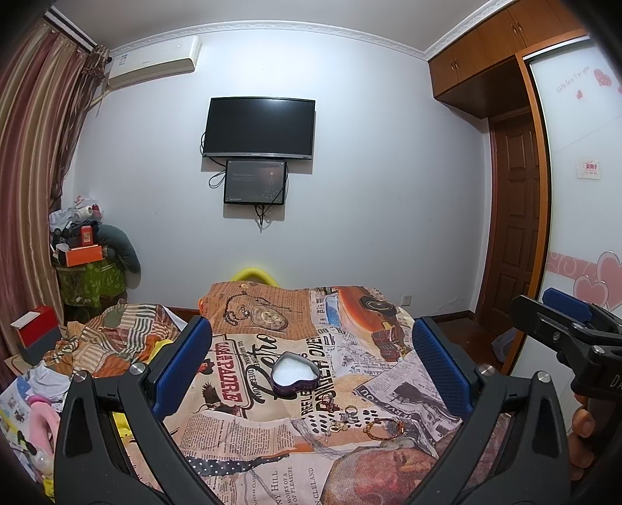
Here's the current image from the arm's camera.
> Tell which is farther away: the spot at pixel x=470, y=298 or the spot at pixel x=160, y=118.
spot at pixel x=470, y=298
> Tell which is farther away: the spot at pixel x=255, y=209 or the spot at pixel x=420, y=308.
spot at pixel x=420, y=308
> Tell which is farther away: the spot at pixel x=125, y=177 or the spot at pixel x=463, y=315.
spot at pixel x=463, y=315
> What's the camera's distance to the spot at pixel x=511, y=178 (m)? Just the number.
1.50
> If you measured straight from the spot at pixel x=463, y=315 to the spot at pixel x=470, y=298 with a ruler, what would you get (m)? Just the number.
0.19
